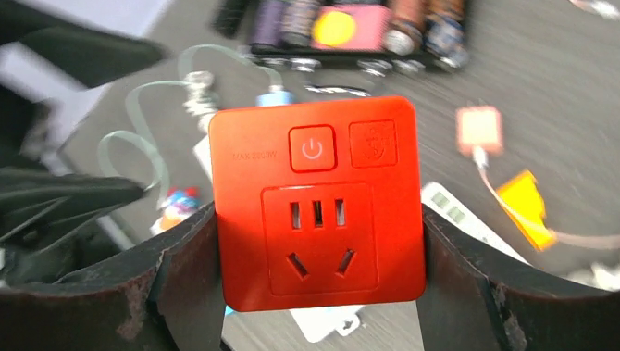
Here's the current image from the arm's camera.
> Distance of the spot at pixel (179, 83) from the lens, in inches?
Somewhere near 25.4 inches.
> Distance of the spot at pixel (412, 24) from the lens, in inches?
Somewhere near 18.2 inches.
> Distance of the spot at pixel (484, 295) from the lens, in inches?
Somewhere near 2.9 inches.
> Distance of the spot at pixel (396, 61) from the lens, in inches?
Somewhere near 18.1 inches.
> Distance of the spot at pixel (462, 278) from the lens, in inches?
Somewhere near 3.4 inches.
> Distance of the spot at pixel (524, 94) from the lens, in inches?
Somewhere near 16.9 inches.
